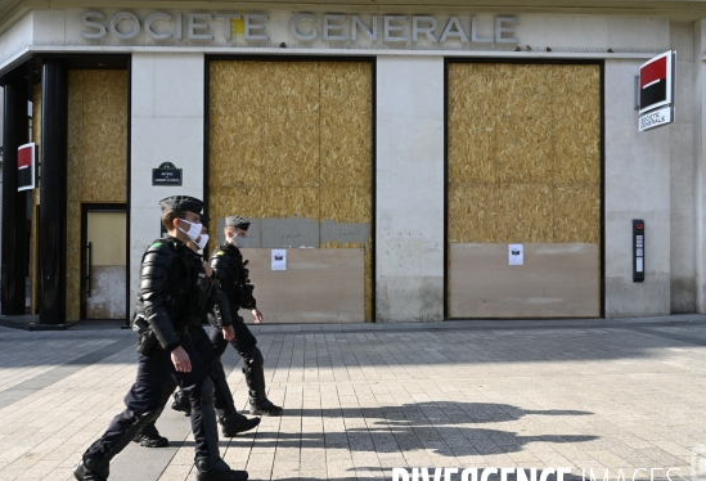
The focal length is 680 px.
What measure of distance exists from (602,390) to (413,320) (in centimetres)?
766

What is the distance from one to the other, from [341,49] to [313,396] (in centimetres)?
958

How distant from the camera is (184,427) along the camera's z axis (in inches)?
248

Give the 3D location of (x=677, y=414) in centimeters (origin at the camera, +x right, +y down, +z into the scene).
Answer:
(304, 164, 645)

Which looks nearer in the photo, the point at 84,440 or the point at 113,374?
the point at 84,440

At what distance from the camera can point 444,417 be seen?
6.48 m

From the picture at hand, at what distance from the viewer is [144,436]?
5576 millimetres

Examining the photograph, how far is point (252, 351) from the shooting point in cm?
669

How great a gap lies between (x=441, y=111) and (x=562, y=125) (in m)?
2.77

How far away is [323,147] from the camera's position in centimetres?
1513

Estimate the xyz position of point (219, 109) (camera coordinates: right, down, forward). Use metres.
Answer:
(-2.97, -2.89, 15.10)

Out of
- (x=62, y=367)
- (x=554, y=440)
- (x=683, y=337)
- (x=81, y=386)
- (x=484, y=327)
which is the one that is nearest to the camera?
(x=554, y=440)

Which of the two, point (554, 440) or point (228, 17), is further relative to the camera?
point (228, 17)

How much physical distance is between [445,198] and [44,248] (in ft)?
28.9

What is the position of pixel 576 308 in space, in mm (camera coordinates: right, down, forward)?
(5034, 1520, 15445)

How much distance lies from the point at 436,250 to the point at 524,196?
2.33m

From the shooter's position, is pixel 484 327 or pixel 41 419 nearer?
pixel 41 419

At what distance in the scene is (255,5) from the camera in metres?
15.0

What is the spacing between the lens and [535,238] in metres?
15.4

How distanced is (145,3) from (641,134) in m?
11.4

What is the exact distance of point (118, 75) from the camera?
15.9 meters

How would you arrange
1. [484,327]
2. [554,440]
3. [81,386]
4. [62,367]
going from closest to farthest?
[554,440]
[81,386]
[62,367]
[484,327]

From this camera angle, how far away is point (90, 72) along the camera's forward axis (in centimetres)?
1584
